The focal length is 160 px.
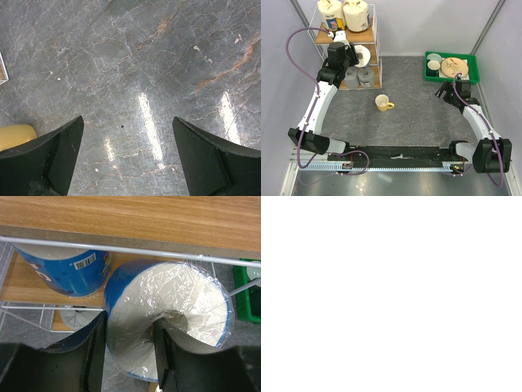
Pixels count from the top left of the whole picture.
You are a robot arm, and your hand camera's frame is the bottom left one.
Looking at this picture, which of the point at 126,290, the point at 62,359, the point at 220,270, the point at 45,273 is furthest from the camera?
the point at 220,270

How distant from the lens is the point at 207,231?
0.107 meters

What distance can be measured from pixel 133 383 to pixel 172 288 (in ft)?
1.317

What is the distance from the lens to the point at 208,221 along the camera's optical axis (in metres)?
0.110

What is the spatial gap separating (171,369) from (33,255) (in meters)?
0.150

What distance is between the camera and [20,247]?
0.143 metres

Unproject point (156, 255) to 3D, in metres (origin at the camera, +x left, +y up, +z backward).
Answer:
(-0.016, 0.027, -0.109)

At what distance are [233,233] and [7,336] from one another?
1.797 ft

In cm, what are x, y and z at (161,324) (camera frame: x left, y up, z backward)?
(-2.0, -2.0, -11.0)

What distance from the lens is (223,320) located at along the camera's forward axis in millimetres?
142

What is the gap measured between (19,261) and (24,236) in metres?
0.199

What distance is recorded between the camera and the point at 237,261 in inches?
4.54

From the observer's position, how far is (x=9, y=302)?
0.765 ft

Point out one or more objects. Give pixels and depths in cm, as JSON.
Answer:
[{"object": "tipped blue roll", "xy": [171, 314], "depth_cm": 13.3}, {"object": "standing blue roll", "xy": [69, 275], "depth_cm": 17.9}, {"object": "paper towel roll", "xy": [175, 306], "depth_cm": 13.2}]

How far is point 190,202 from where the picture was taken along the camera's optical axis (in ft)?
0.375

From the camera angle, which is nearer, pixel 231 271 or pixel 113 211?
pixel 113 211

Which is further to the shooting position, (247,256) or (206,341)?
(206,341)

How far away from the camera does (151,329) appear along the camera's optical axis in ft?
0.435
